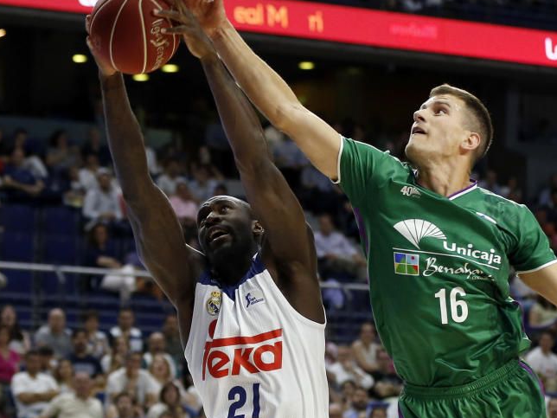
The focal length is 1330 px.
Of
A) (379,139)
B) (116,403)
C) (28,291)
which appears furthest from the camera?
(379,139)

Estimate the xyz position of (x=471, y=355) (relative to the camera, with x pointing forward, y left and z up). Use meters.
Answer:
(4.57, -0.67, -0.51)

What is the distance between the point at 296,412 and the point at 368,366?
8.93m

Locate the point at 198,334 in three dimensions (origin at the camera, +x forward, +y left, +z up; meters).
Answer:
(4.82, 0.29, -0.45)

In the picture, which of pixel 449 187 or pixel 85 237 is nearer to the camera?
pixel 449 187

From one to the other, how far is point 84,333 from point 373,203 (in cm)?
776

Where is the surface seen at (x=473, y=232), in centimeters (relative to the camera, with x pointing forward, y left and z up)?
(465, -68, -8)

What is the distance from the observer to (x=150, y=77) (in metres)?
20.6

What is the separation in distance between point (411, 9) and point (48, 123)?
525cm

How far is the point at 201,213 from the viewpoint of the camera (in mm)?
4888

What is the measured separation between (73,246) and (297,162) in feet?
14.0

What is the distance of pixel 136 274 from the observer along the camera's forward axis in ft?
44.1

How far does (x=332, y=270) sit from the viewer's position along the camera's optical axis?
15679mm

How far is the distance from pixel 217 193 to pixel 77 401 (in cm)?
519

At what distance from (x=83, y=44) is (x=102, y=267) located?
263 inches

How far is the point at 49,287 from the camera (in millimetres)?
13718

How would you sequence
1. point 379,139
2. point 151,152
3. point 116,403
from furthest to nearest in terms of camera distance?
point 379,139, point 151,152, point 116,403

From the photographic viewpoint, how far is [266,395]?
469cm

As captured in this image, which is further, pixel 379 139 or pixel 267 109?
pixel 379 139

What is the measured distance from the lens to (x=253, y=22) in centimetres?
1683

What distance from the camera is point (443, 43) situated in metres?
18.2

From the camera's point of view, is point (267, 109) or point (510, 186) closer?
point (267, 109)

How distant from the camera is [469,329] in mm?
4567
